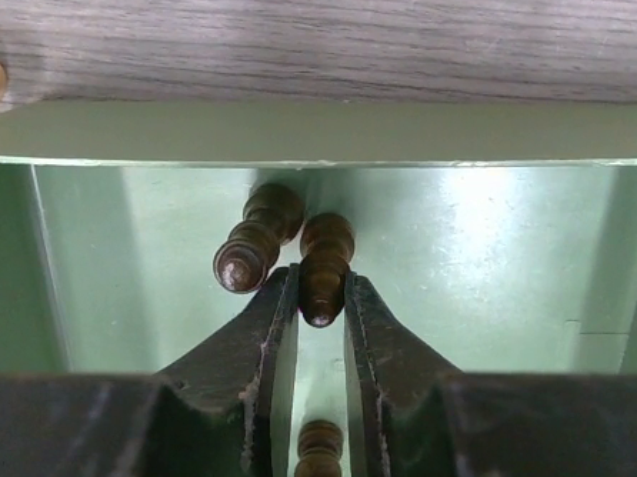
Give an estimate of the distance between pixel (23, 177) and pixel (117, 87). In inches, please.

1.6 in

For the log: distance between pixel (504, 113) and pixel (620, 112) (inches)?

1.2 in

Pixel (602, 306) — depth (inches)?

7.0 in

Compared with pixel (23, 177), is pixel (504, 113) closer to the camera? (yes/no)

Yes

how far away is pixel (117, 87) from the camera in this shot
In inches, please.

6.1 in

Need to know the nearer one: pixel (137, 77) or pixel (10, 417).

Pixel (10, 417)

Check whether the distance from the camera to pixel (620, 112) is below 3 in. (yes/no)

No

